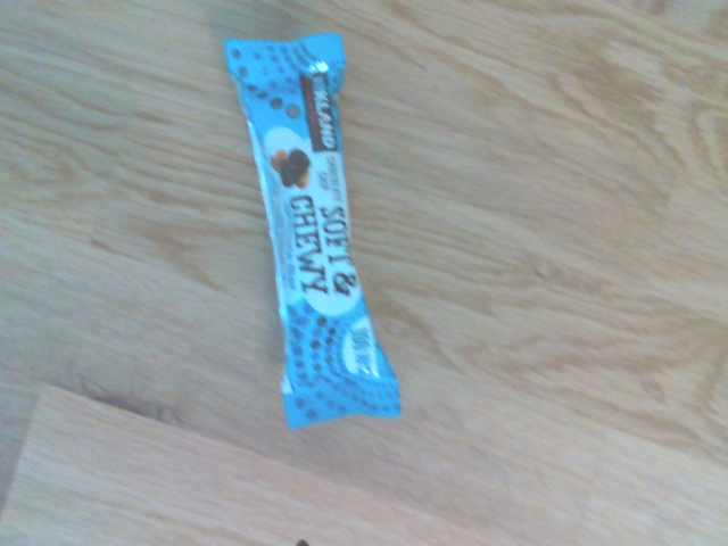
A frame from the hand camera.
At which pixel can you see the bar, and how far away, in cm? (319,231), 24.1 cm
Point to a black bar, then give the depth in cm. Not visible
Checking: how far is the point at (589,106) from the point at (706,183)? Roughly 5.5 cm
